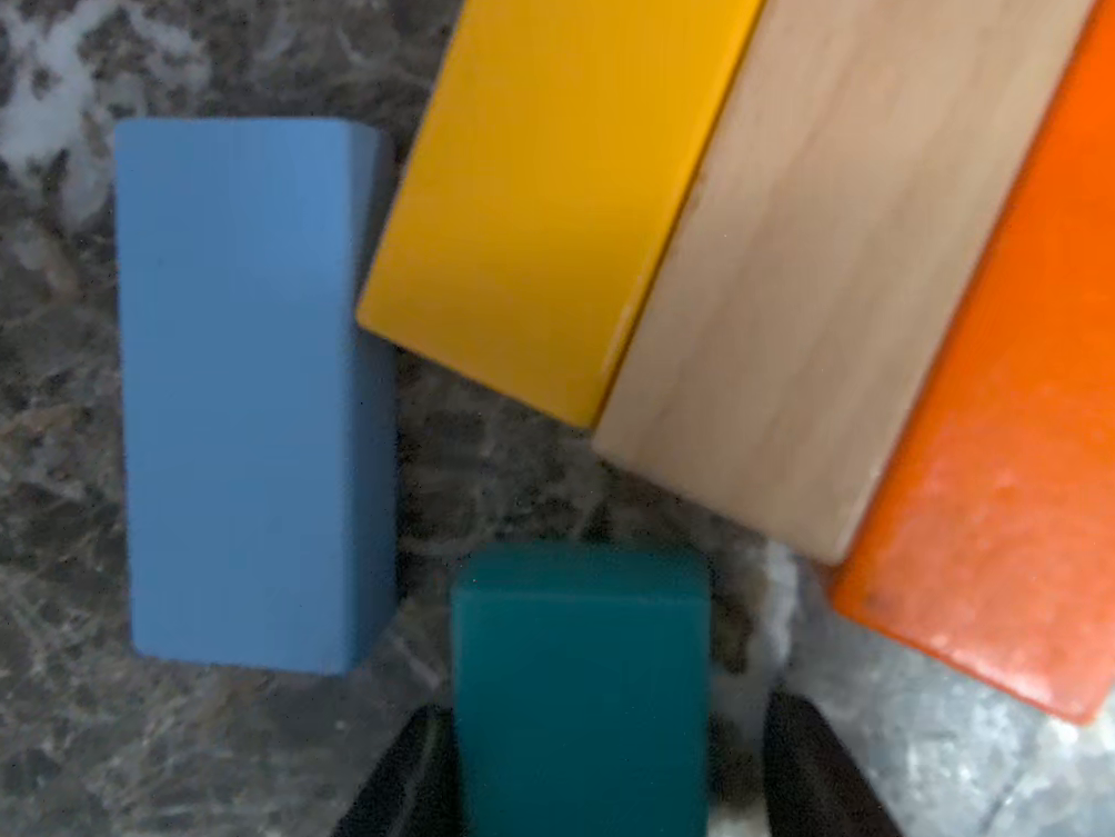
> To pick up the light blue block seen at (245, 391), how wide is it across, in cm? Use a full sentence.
The real width of the light blue block seen at (245, 391) is roughly 3.1 centimeters.
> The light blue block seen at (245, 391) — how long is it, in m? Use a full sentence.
Tip to tip, the light blue block seen at (245, 391) measures about 0.060 meters.
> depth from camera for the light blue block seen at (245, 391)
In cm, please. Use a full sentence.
From where the picture was taken, the light blue block seen at (245, 391) is about 8.6 centimeters away.
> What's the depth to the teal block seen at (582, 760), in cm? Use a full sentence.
The teal block seen at (582, 760) appears at a camera distance of 8.4 centimeters.
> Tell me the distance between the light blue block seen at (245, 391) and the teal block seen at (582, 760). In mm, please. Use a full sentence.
The segment joining the light blue block seen at (245, 391) and the teal block seen at (582, 760) has a length of 55 millimeters.
